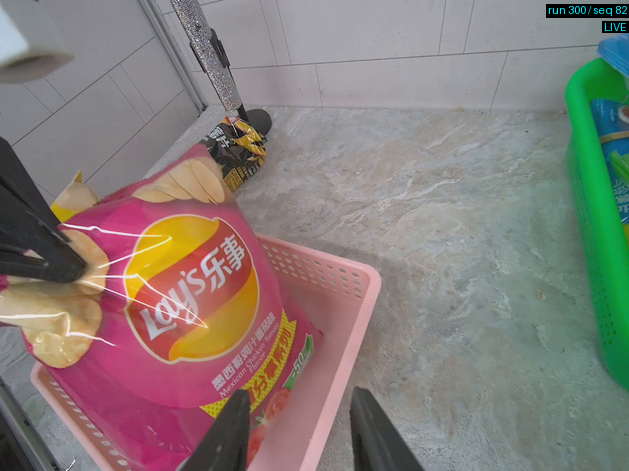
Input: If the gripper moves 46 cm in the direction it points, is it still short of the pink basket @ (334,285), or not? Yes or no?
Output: No.
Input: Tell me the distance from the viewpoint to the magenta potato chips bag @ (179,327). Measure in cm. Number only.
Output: 16.8
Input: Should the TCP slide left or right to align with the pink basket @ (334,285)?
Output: right
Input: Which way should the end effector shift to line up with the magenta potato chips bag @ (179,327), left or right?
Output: left
